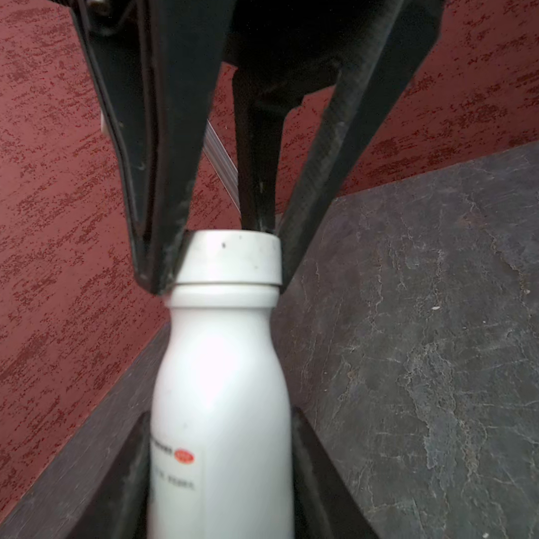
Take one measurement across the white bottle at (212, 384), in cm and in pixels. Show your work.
Real span ~ 3.1 cm
Opposite edges: (154, 384), (286, 384)
Apparent span = 286 - 154 = 132 px
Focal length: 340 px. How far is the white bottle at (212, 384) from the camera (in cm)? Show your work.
Distance = focal length * real span / apparent span = 340 * 3.1 / 132 = 8.0 cm
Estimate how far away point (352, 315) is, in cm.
36.2
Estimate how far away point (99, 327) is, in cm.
56.5
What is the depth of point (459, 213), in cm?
39.3
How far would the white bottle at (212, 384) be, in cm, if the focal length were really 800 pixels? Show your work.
Distance = focal length * real span / apparent span = 800 * 3.1 / 132 = 18.8 cm
